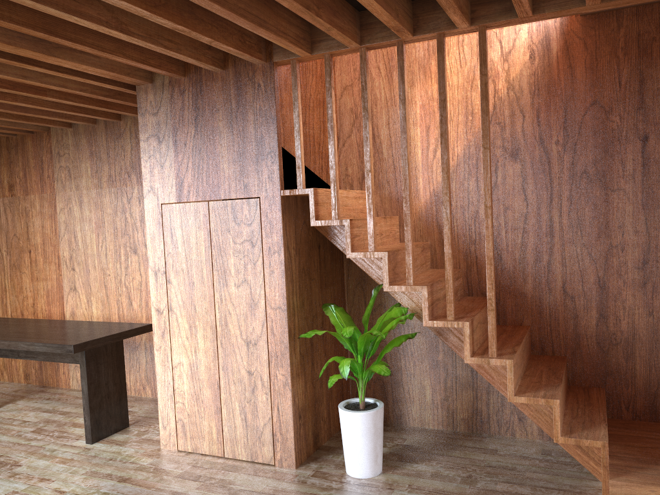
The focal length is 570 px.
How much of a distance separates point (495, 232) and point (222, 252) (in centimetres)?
167

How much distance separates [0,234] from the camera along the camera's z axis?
212 inches

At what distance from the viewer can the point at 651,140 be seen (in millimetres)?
3151

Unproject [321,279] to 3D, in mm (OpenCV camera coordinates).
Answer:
(-111, 182, 3633)

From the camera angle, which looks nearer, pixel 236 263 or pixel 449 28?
pixel 449 28

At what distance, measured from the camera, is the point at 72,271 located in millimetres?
5027

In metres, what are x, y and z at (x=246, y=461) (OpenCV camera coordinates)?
(-0.55, 1.26, 3.41)

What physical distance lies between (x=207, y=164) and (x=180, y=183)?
228 millimetres

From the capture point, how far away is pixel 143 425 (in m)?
4.10

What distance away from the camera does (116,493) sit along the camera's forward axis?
3.08m

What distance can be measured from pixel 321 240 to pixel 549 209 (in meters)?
1.40

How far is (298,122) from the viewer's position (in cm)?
313

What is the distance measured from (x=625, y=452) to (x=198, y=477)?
7.46 feet

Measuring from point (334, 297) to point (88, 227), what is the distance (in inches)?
96.3

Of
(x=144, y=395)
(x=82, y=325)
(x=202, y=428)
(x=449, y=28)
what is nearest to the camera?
(x=449, y=28)

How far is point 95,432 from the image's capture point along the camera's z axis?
3.81 metres

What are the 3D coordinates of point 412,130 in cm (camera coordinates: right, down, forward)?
(47, -78, 369)

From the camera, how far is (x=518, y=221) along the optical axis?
347cm

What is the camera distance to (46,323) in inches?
174

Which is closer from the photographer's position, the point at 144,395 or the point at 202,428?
the point at 202,428

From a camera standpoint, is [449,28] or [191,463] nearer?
[449,28]

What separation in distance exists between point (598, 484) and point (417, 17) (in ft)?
8.27

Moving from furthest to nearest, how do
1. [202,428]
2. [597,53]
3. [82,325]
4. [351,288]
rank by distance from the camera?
1. [82,325]
2. [351,288]
3. [202,428]
4. [597,53]
